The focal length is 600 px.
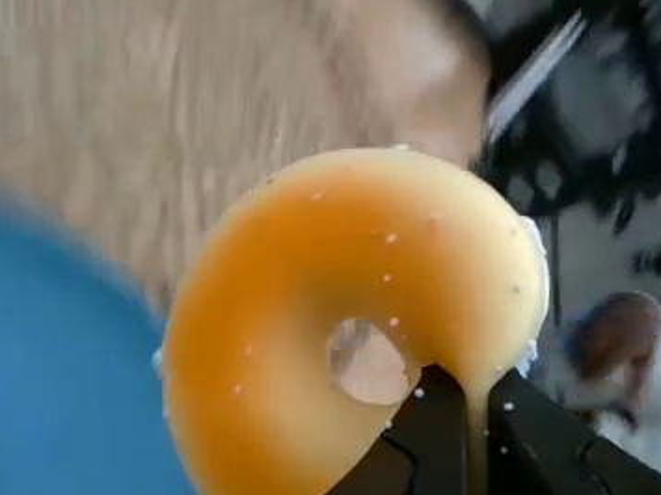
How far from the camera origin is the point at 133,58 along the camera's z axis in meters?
0.303

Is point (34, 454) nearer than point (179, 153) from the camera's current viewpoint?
Yes

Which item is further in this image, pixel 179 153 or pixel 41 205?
pixel 179 153

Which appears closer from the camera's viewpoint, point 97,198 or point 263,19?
point 97,198

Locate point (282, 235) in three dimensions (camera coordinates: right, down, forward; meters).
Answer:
(-0.008, -0.002, 0.112)

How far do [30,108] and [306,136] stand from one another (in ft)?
0.529

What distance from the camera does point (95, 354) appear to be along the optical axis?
21.8cm

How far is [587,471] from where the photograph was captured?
61mm

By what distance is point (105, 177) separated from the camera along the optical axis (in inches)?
10.53

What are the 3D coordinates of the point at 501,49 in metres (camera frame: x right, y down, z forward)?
(0.193, -0.222, 0.667)

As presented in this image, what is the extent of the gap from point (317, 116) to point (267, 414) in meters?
0.309

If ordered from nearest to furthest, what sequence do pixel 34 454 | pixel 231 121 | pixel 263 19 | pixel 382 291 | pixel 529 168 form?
pixel 382 291 → pixel 34 454 → pixel 231 121 → pixel 263 19 → pixel 529 168

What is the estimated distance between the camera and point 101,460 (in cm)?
20.7

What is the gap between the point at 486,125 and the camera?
61.4cm

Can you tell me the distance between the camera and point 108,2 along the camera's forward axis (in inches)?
12.02

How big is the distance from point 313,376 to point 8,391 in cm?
13.1

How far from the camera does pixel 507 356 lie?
9.3cm

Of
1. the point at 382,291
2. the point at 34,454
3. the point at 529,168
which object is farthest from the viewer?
the point at 529,168

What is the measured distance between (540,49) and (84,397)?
569mm

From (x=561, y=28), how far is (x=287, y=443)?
24.50 inches

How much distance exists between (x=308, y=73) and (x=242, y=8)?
55 mm

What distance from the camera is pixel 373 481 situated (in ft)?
0.206

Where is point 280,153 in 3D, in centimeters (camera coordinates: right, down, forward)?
(-2.7, -5.3, 35.5)
